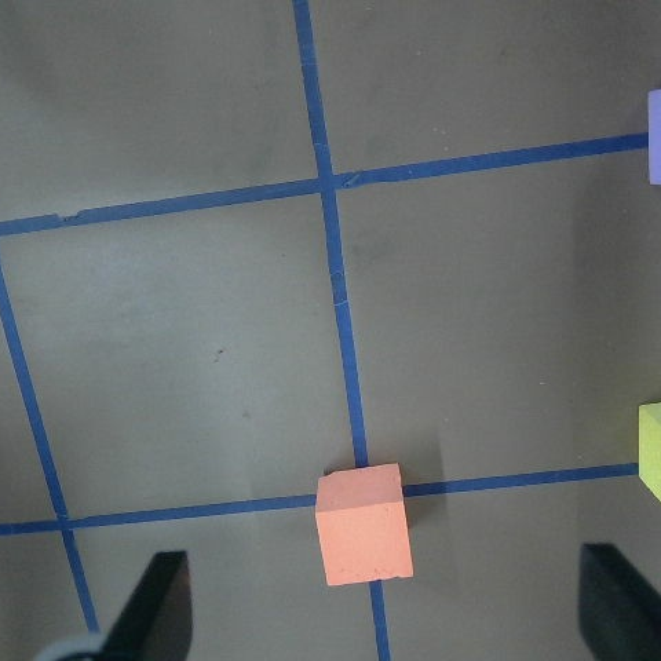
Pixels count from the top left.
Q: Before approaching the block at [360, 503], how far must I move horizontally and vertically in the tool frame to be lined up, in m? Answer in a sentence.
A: It's 0.005 metres to the right and 0.087 metres down in the gripper's frame.
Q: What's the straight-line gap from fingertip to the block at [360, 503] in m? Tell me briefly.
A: About 0.289 metres from the block at [360, 503].
